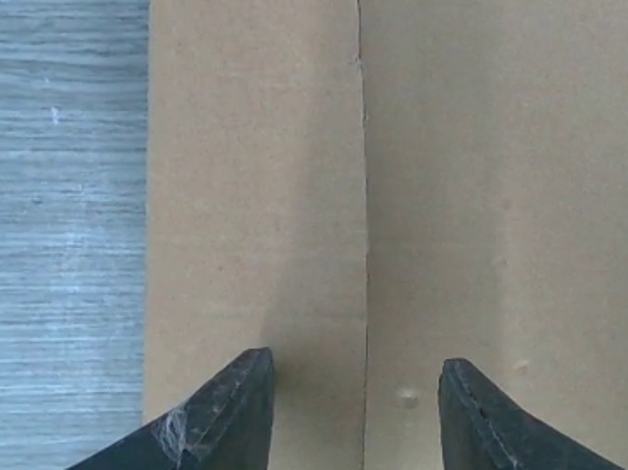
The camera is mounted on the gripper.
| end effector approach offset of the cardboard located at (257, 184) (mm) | 48 |
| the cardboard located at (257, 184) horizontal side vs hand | left |
